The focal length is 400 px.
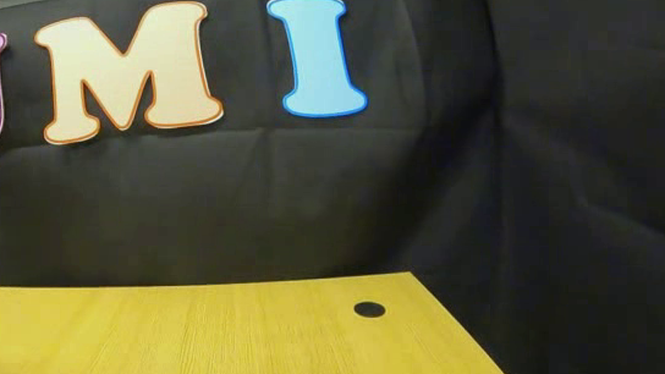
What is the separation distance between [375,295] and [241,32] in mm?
588

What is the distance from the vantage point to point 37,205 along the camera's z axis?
25.17 inches

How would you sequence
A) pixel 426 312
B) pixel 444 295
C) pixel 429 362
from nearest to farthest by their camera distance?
pixel 429 362 < pixel 426 312 < pixel 444 295

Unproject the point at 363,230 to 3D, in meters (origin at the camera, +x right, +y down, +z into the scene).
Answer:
(0.062, 0.092, 0.798)

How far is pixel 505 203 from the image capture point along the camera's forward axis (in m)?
0.87

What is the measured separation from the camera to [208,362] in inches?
17.87

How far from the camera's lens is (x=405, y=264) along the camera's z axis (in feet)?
2.75

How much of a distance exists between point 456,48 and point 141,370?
90.3 centimetres

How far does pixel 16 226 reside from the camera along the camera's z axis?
2.064 ft

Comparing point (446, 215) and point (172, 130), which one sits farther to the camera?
point (446, 215)

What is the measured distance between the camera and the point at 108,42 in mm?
651

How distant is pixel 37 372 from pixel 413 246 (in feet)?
2.41

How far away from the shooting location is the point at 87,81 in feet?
2.12

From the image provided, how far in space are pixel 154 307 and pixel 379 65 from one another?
2.166 feet

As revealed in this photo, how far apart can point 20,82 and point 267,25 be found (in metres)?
0.50

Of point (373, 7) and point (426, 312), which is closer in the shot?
point (426, 312)

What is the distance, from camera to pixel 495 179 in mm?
866

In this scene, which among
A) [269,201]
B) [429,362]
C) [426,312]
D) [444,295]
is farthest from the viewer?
[444,295]

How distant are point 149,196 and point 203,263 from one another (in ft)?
0.59

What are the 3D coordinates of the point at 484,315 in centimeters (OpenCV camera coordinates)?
(40.1, 31.5, 90.9)

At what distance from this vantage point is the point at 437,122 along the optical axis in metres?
0.81

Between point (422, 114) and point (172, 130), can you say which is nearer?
point (172, 130)

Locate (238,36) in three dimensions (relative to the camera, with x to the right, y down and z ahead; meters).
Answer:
(-0.143, -0.325, 0.703)
